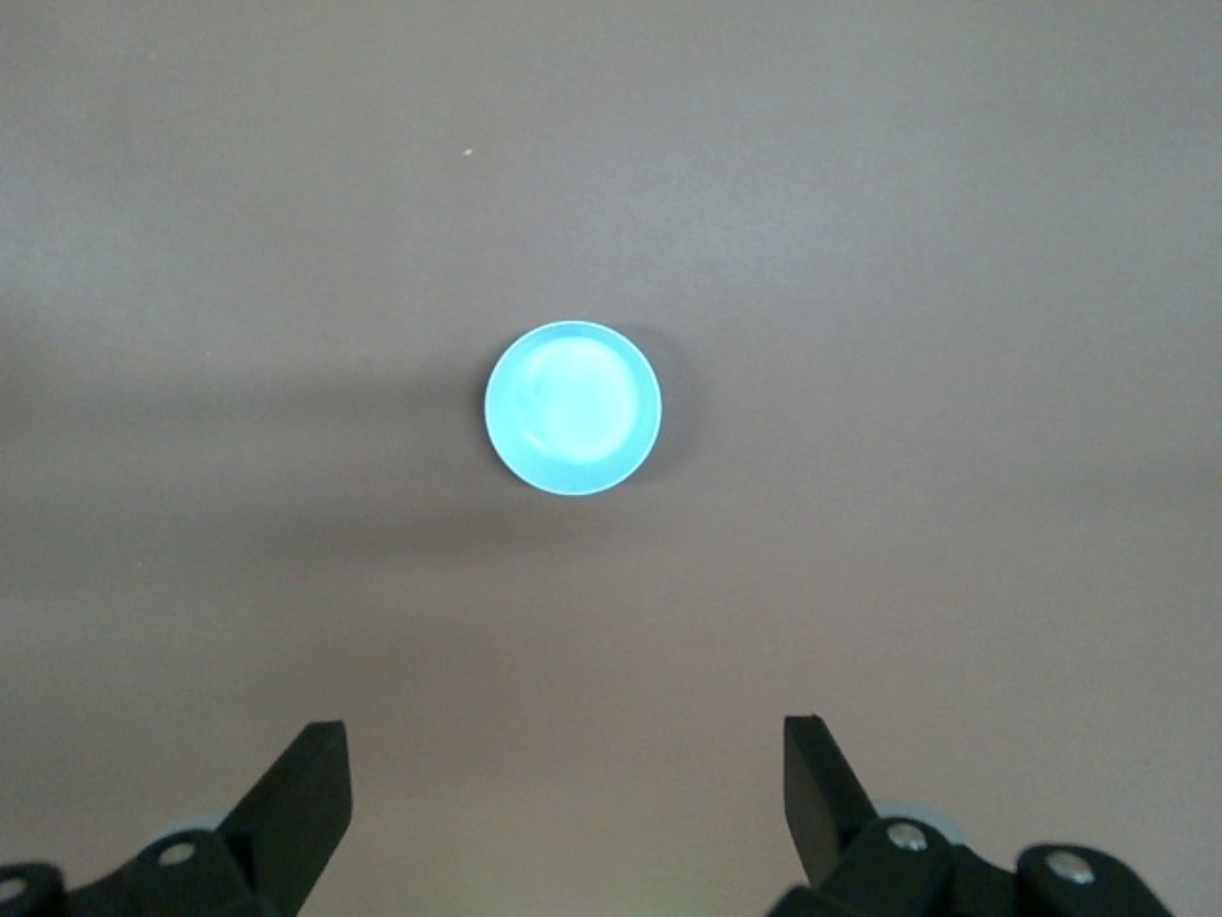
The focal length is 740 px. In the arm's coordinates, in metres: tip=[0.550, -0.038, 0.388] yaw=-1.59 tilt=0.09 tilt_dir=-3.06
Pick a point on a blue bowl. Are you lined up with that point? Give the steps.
Blue bowl: pixel (575, 396)
Where the gripper would land: (590, 432)
Gap right in the picture ≈ -0.011 m
Gap up in the picture ≈ 0.027 m
Picture right, in the arm's axes = (cos(yaw), sin(yaw)) = (cos(-1.59), sin(-1.59)) = (-0.019, -1.000)
Picture up, in the arm's axes = (-sin(yaw), cos(yaw)) = (1.000, -0.019)
Move = gap right * picture right + gap up * picture up = -0.011 * (-0.019, -1.000) + 0.027 * (1.000, -0.019) = (0.027, 0.010) m
New position = tip + move = (0.550, -0.038) + (0.027, 0.010) = (0.577, -0.028) m
Distance to move = sqrt(0.027^2 + 0.010^2) = 0.029 m
Lined up (within 0.02 m)? 0.029 >= 0.02, so no
